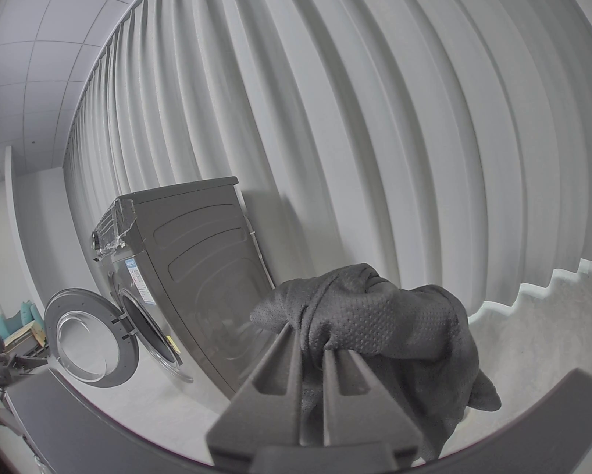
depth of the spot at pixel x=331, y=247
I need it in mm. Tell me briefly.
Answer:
Looks like 806 mm.
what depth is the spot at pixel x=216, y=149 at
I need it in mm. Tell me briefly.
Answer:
About 839 mm.
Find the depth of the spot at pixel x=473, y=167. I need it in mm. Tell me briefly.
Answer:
The camera is 472 mm from the spot at pixel x=473, y=167.
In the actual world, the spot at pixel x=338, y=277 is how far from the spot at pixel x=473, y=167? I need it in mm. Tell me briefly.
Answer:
Estimated: 747 mm.
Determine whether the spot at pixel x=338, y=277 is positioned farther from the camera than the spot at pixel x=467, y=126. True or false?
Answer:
False
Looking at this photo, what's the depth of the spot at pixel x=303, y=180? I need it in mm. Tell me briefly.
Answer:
Its depth is about 724 mm.
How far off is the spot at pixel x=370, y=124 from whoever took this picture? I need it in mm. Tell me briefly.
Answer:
It's about 587 mm away.
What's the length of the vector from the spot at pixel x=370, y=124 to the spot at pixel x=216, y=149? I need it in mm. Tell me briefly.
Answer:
Best guess: 707 mm.
